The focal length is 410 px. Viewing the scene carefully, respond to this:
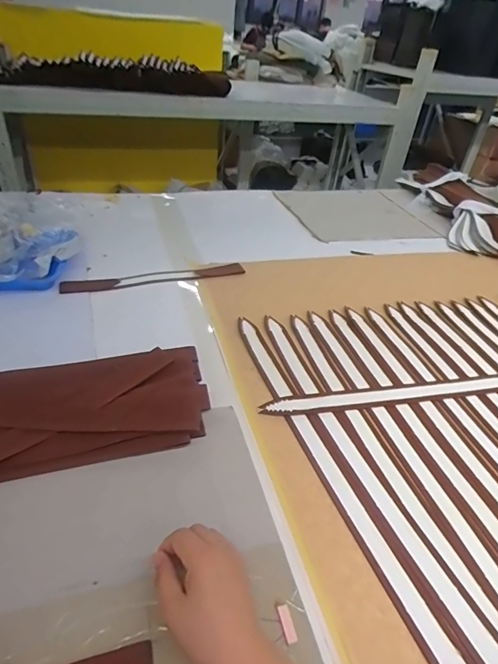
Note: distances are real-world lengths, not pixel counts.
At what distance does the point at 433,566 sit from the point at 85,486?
14.97 inches

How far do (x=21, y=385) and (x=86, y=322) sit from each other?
248mm

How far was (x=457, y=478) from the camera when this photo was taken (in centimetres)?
50.6

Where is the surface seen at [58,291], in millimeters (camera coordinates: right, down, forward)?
(-353, -75, 762)

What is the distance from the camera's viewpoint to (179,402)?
1.753 feet

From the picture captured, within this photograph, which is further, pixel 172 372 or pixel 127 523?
pixel 172 372

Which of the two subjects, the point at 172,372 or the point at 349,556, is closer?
the point at 349,556

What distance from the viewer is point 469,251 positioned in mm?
1070

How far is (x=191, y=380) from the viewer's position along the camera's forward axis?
0.569m

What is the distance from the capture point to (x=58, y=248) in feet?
2.761

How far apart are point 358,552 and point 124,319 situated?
576mm

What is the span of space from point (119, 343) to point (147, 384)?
282 millimetres

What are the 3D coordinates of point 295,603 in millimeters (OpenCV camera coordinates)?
(44, 254, 383)

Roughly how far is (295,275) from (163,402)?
42.6 centimetres

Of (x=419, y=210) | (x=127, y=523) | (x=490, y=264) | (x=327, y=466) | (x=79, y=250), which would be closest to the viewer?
(x=127, y=523)

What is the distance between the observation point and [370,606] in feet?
1.258

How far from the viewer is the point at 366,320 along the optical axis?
75.4 cm

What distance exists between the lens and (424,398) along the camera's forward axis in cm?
60.3

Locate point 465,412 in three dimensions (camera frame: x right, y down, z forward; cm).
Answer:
(31.2, 11.6, 59.3)

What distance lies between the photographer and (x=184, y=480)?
46.9 centimetres

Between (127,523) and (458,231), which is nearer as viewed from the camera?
(127,523)

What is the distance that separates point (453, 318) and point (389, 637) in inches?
23.03

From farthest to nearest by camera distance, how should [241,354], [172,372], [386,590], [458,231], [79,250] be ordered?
[458,231]
[79,250]
[241,354]
[172,372]
[386,590]
